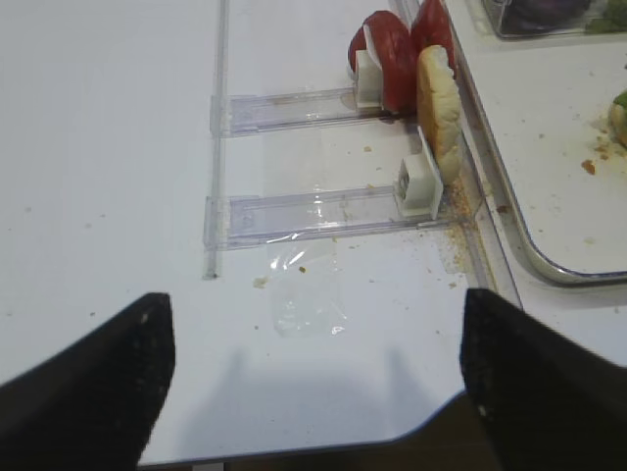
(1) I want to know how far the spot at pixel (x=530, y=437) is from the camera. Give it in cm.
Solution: That's 8.8 cm.
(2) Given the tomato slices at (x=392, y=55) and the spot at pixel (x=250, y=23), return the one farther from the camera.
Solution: The spot at pixel (x=250, y=23), I'd say.
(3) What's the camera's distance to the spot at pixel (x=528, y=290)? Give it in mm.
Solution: Close to 292 mm.
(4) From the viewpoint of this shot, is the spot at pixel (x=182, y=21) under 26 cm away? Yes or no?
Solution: No
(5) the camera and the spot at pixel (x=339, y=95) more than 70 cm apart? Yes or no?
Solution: No
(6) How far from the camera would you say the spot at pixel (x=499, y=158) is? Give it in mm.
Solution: The depth is 334 mm.
